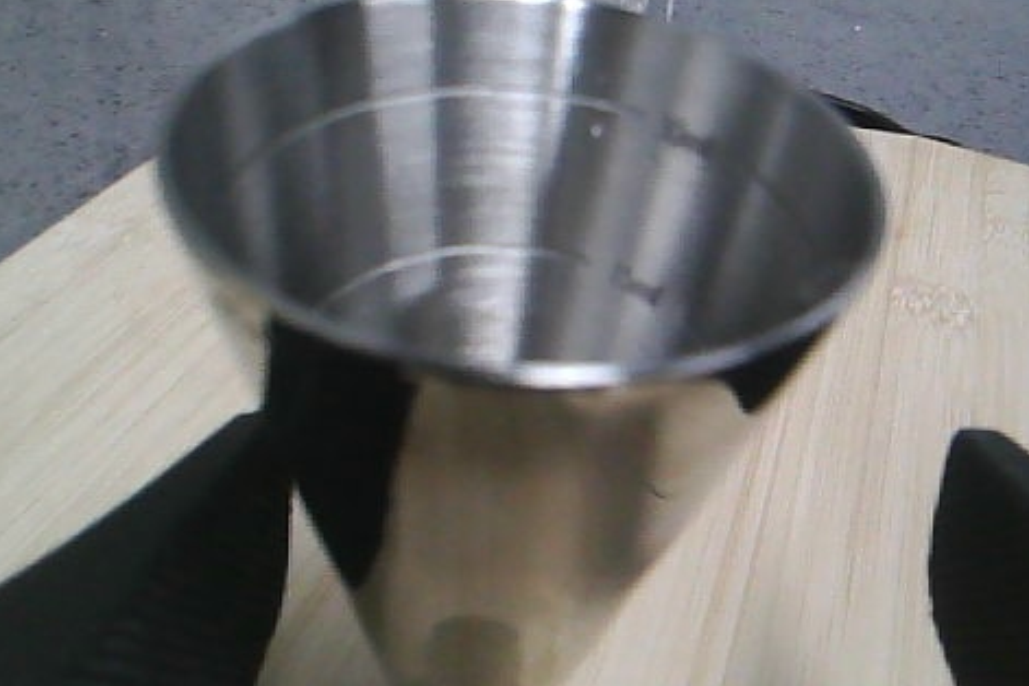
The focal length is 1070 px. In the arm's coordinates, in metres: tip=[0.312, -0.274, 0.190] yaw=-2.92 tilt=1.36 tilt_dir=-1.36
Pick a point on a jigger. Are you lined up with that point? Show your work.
Jigger: pixel (529, 234)
Spot straight below the gripper: (617, 496)
Error right in the image ≈ -0.012 m
Error up in the image ≈ 0.005 m
Image right, in the arm's axes = (cos(yaw), sin(yaw)) = (cos(-2.92), sin(-2.92)) = (-0.976, -0.220)
Image up, in the arm's axes = (-sin(yaw), cos(yaw)) = (0.220, -0.976)
Move = error right × image right + error up × image up = -0.012 × (-0.976, -0.220) + 0.005 × (0.220, -0.976) = (0.013, -0.002) m
Goal = tip + move = (0.312, -0.274) + (0.013, -0.002) = (0.325, -0.276) m
Length of the move = √(0.013² + (-0.002)²) = 0.013 m
Lined up (within 0.02 m)? 0.013 < 0.02, so yes
